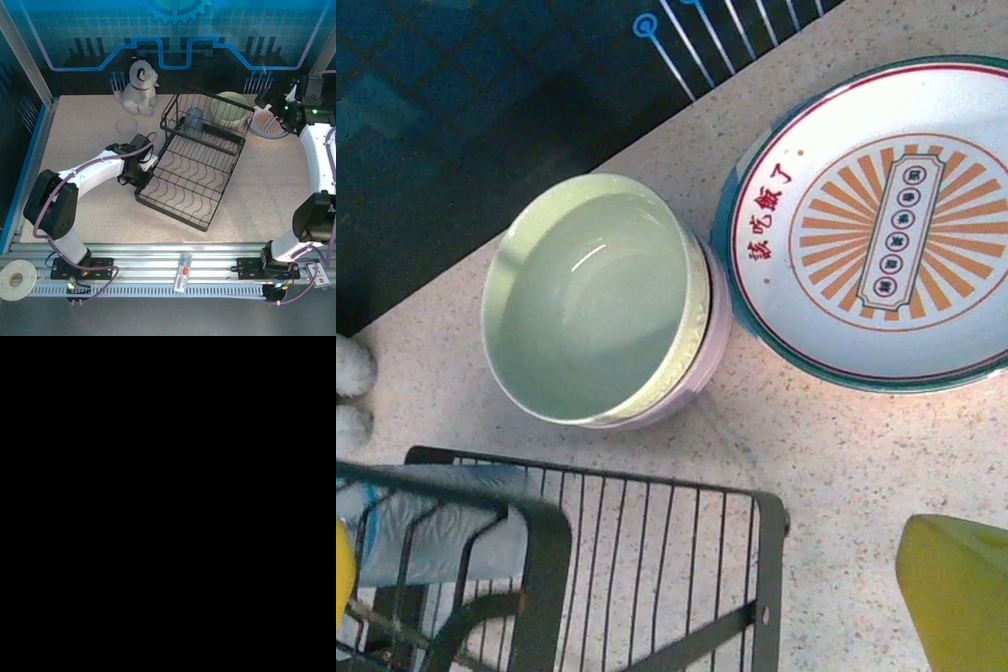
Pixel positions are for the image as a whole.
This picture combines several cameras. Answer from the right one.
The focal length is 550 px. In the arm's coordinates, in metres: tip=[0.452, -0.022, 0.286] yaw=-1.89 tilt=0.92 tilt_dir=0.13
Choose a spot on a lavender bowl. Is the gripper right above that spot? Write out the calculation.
Lavender bowl: at (704, 370)
Spot straight below the gripper: (858, 534)
Offset right in the image ~ -0.065 m
Offset up in the image ~ 0.094 m
Image right, in the arm's axes = (cos(yaw), sin(yaw)) = (cos(-1.89), sin(-1.89)) = (-0.314, -0.949)
Image up, in the arm's axes = (-sin(yaw), cos(yaw)) = (0.949, -0.314)
Move = offset right * image right + offset up * image up = -0.065 * (-0.314, -0.949) + 0.094 * (0.949, -0.314) = (0.110, 0.032) m
Goal = tip + move = (0.452, -0.022) + (0.110, 0.032) = (0.562, 0.010) m
Length of the move = sqrt(0.110**2 + 0.032**2) = 0.115 m
Lined up (within 0.02 m)? 0.115 >= 0.02, so no
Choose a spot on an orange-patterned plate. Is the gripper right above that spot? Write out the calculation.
Orange-patterned plate: at (901, 226)
Spot straight below the gripper: (858, 534)
Offset right in the image ~ 0.053 m
Offset up in the image ~ 0.172 m
Image right, in the arm's axes = (cos(yaw), sin(yaw)) = (cos(-1.89), sin(-1.89)) = (-0.314, -0.949)
Image up, in the arm's axes = (-sin(yaw), cos(yaw)) = (0.949, -0.314)
Move = offset right * image right + offset up * image up = 0.053 * (-0.314, -0.949) + 0.172 * (0.949, -0.314) = (0.147, -0.104) m
Goal = tip + move = (0.452, -0.022) + (0.147, -0.104) = (0.599, -0.126) m
Length of the move = sqrt(0.147**2 + (-0.104)**2) = 0.180 m
Lined up (within 0.02 m)? 0.180 >= 0.02, so no
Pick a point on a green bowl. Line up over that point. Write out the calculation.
Green bowl: at (592, 300)
Spot straight below the gripper: (858, 534)
Offset right in the image ~ -0.151 m
Offset up in the image ~ 0.163 m
Image right, in the arm's axes = (cos(yaw), sin(yaw)) = (cos(-1.89), sin(-1.89)) = (-0.314, -0.949)
Image up, in the arm's axes = (-sin(yaw), cos(yaw)) = (0.949, -0.314)
Move = offset right * image right + offset up * image up = -0.151 * (-0.314, -0.949) + 0.163 * (0.949, -0.314) = (0.202, 0.092) m
Goal = tip + move = (0.452, -0.022) + (0.202, 0.092) = (0.654, 0.070) m
Length of the move = sqrt(0.202**2 + 0.092**2) = 0.222 m
Lined up to begin with (within 0.02 m)? 0.222 >= 0.02, so no
